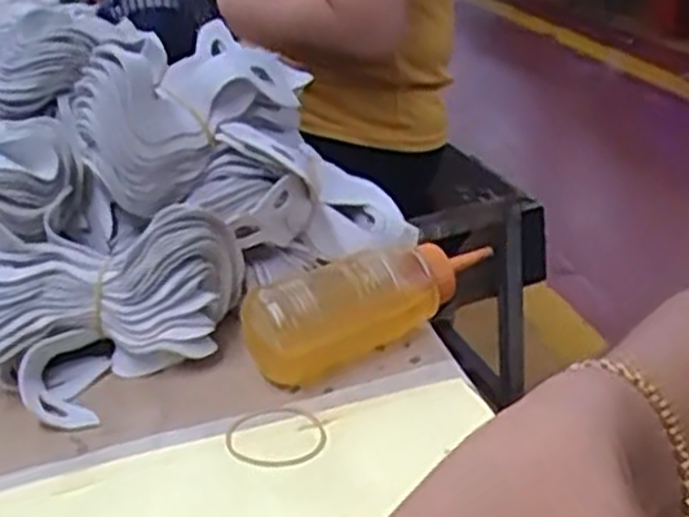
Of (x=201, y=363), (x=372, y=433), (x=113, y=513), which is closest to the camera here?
(x=113, y=513)

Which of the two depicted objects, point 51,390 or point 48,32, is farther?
point 48,32

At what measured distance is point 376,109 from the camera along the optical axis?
1.099 m

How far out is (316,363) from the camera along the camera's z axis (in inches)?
18.40

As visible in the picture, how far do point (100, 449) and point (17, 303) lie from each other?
0.091m

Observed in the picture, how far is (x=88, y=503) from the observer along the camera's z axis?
0.402 metres

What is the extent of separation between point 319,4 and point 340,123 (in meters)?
0.135

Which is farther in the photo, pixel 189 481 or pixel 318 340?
pixel 318 340

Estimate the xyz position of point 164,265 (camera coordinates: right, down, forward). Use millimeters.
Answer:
(-92, 4, 469)

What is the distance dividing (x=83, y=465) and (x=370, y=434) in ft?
0.440

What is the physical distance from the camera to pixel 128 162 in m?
0.483

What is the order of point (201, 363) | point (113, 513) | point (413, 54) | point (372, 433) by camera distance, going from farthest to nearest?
point (413, 54), point (201, 363), point (372, 433), point (113, 513)

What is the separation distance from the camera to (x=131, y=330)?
0.478 metres

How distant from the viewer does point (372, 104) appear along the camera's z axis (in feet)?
3.578

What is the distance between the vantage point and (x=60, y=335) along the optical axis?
1.557 feet

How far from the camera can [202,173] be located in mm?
513

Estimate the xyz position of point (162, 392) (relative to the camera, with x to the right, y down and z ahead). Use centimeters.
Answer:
(-9.5, 6.9, 47.7)

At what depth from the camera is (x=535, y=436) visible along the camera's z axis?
19.4 centimetres

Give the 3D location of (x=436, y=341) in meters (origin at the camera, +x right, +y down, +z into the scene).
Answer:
(0.049, 0.044, 0.487)

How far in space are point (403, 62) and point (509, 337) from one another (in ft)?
1.551

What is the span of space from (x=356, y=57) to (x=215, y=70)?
0.547 meters

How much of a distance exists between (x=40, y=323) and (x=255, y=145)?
0.477 ft

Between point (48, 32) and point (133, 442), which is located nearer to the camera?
point (133, 442)
